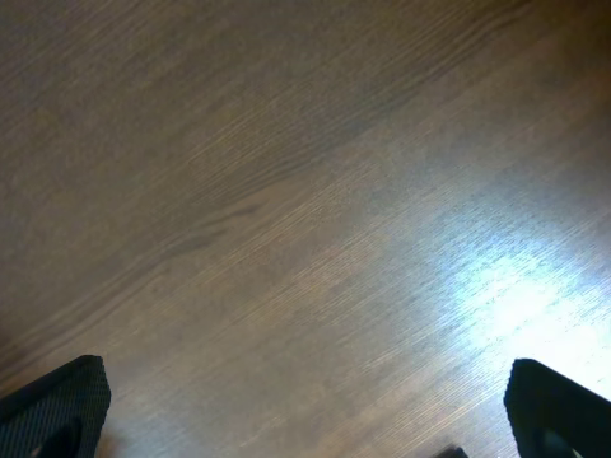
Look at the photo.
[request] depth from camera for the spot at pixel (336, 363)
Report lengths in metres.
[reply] 0.395 m
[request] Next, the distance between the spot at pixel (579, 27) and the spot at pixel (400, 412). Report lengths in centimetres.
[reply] 38.9 cm
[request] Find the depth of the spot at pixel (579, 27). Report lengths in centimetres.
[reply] 35.3 cm
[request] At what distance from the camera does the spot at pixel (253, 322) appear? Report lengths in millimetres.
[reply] 382 mm
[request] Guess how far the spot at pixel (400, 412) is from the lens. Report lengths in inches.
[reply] 16.1 in
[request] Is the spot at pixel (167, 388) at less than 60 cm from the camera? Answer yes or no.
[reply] yes
